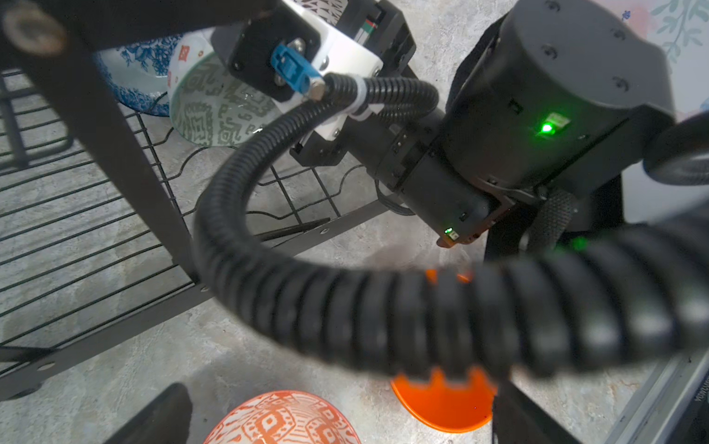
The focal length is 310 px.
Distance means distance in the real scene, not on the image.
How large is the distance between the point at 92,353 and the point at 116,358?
0.084 feet

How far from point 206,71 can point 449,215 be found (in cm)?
18.4

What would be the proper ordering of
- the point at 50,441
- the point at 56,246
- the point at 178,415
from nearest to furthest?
the point at 178,415
the point at 50,441
the point at 56,246

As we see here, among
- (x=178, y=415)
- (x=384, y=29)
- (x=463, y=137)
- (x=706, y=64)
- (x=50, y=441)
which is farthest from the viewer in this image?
(x=706, y=64)

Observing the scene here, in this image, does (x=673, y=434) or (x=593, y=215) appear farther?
(x=673, y=434)

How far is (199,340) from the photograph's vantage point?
255 mm

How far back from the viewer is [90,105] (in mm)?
69

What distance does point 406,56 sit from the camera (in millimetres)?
220

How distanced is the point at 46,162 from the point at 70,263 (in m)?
0.094

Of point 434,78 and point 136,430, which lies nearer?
point 136,430

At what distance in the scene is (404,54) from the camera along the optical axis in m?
0.216

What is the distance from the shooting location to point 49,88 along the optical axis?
0.061 meters

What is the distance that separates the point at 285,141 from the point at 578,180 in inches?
5.55

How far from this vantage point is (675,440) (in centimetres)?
33.6

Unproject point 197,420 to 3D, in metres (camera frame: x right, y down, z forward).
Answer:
(-0.120, 0.142, 0.237)

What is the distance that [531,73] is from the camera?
0.117 m

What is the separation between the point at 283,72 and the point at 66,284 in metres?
0.250

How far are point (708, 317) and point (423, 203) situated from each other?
0.522 ft

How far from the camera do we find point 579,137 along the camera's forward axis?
0.128 meters

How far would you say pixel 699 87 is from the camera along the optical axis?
1.617 ft

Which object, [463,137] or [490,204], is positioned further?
[490,204]

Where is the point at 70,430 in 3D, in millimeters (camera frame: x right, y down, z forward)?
(-202, 138, 215)

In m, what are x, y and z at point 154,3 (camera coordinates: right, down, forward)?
(-0.041, -0.042, 0.062)
